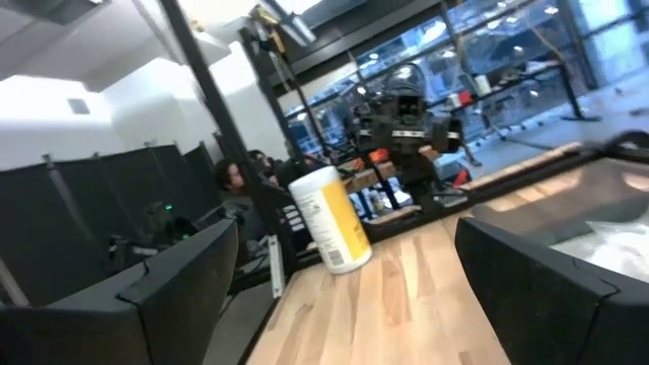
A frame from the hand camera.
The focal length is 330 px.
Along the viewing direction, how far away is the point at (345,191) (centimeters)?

I'd say 71.2 cm.

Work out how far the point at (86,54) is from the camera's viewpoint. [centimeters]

It's 325.9 cm away.

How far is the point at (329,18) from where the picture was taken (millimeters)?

Maybe 4414 mm.

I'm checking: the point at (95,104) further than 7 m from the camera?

No.

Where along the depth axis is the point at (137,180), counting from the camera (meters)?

Approximately 2.977 m.

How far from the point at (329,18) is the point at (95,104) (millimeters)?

Roughly 3029 mm in a straight line.

